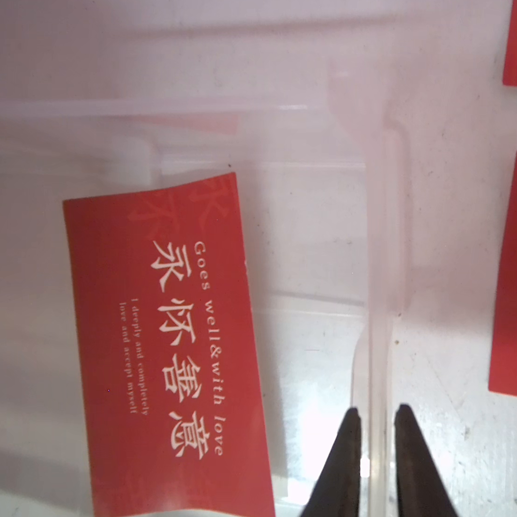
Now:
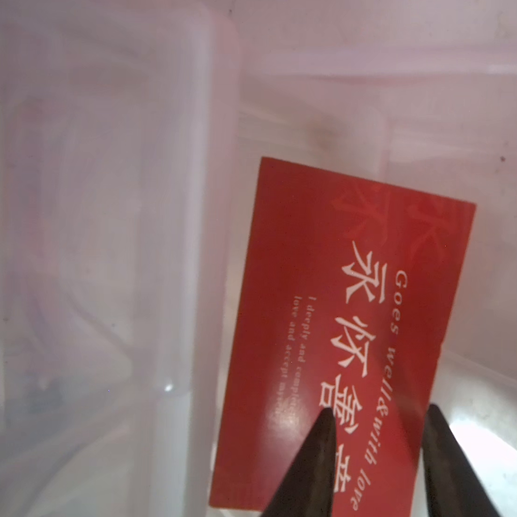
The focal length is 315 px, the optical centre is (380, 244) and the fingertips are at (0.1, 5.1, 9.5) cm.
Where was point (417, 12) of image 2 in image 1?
[161, 68]
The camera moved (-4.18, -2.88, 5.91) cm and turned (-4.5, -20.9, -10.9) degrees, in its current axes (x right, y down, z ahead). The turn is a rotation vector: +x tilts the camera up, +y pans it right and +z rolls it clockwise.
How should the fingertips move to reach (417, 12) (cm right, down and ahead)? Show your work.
Same point in image 1: (161, 68)
Lens distortion: small
Corrected for the turn = (161, 68) rotated by (4.5, 20.9, 10.9) degrees = (329, 38)
Parallax in x = 329 - 417 = -88 px
Pixels from centre = 329 - 380 = -51 px
Depth = (focal length * move right - pixels from centre * move ahead) / parallax = (315 * (-4.18) - (-51) * 5.91) / (-88) = (-1316.7 - (-301.41)) / (-88) = -1015.29 / (-88) = 11.5 cm
Right of the camera ~ 1.4 cm
Down from the camera ~ -7.9 cm
Offset = (right, down, depth) - fingertips = (1.4, -7.9, 11.5) - (0.1, 5.1, 9.5) = (1.3, -13.0, 2.0) cm
Between the fingers? no
